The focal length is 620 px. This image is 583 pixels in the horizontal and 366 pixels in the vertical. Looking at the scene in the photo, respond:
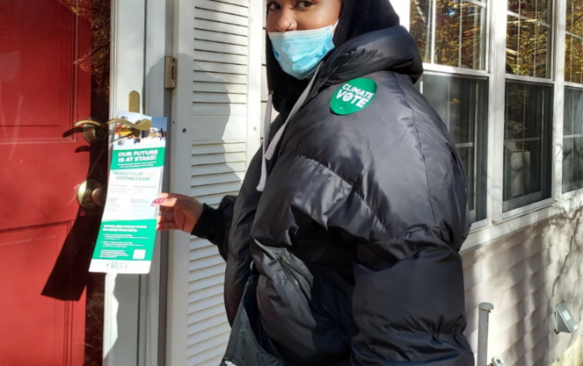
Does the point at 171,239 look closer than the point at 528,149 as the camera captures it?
Yes

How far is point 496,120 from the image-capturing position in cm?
396

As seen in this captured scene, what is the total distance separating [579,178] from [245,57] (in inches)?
172

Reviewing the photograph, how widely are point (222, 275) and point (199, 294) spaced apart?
120 millimetres

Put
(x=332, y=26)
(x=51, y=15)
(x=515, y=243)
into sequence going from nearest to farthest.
(x=332, y=26), (x=51, y=15), (x=515, y=243)

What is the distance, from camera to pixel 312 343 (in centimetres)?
116

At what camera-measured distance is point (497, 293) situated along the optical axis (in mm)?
4009

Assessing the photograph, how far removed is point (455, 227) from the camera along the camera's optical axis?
3.66 feet

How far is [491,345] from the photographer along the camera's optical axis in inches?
156

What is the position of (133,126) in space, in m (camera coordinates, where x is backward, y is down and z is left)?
(-1.75, -0.16, 0.45)

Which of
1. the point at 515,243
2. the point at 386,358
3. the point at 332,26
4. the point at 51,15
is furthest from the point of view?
the point at 515,243

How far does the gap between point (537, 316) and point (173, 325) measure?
349cm

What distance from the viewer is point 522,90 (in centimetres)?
442

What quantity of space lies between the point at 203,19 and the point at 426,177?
1.15 metres

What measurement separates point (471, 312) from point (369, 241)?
113 inches

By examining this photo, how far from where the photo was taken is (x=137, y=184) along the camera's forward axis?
1.68 m

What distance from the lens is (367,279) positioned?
106 centimetres

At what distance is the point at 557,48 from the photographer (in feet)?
15.8

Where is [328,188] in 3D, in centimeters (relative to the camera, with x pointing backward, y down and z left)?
(-110, 1, -6)

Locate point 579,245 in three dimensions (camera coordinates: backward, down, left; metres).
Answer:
(-5.42, 0.52, -2.42)

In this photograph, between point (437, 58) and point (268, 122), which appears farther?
point (437, 58)

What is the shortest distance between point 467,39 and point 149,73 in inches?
96.8

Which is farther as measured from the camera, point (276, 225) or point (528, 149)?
point (528, 149)
